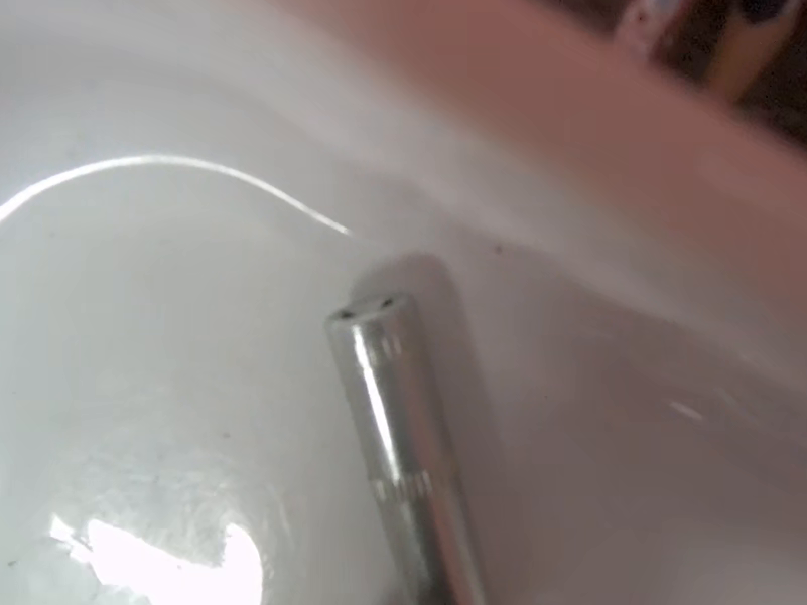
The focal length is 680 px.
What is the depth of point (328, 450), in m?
0.096
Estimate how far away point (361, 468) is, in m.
0.097
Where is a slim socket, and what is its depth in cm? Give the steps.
Position in the image: (410, 478)
Opposite edges: (371, 486), (456, 463)
Size in pixels = sqrt((456 - 371)**2 + (486 - 463)**2) = 88 px
Physical size ~ 1.2 cm
Depth = focal length * physical size / size in pixels = 680 * 1.2 / 88 = 9.3 cm
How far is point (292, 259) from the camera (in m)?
0.090
